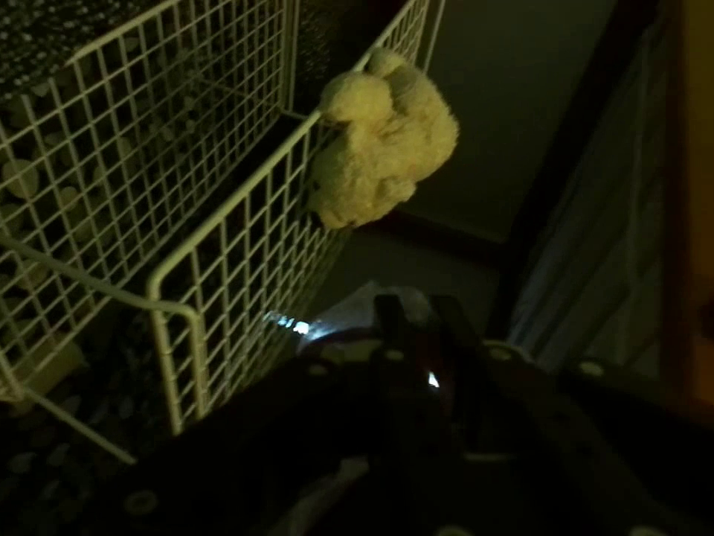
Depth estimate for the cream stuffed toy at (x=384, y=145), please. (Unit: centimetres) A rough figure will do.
roughly 41 centimetres
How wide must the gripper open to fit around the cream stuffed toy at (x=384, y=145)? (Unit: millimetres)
roughly 95 millimetres
